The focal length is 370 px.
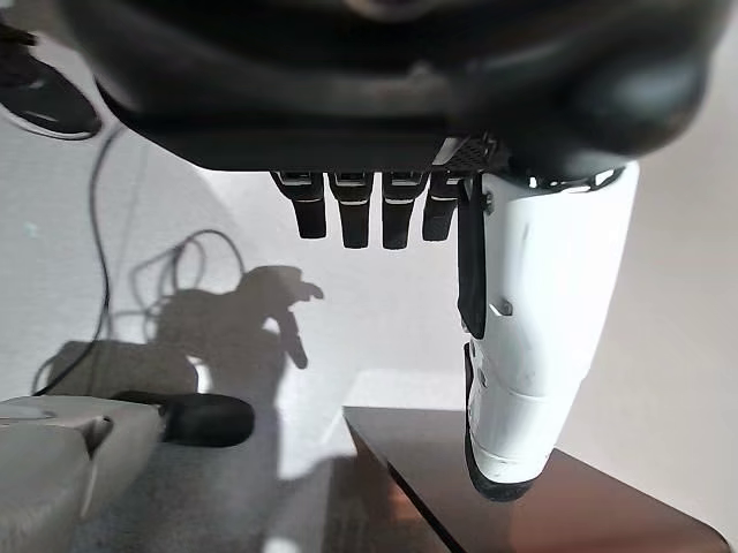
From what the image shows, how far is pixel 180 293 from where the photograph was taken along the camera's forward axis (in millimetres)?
446

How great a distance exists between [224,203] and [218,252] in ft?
0.216

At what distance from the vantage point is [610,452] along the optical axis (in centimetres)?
60.7

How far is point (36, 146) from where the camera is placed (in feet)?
1.370

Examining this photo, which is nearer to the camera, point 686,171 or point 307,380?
point 307,380

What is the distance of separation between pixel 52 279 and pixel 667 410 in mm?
933

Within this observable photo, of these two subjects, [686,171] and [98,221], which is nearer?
[98,221]

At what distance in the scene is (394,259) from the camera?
558 mm

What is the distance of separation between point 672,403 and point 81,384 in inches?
35.26

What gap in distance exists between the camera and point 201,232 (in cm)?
46.6

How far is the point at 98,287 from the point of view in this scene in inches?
16.48

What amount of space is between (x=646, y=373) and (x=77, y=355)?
844 mm

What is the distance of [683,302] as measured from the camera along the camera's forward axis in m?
0.718

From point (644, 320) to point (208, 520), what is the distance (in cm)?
74.8

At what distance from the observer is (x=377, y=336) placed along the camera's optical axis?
526 millimetres

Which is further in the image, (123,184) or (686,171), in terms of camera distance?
(686,171)

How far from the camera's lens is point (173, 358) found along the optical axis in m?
0.434

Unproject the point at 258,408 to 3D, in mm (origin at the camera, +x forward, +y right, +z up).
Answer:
(457, -146, -167)

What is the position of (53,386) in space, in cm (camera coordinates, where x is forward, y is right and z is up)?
(39.4, -34.3, -12.2)

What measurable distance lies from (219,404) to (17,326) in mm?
220

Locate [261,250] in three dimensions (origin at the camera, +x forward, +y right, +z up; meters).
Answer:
(0.489, -0.154, 0.027)
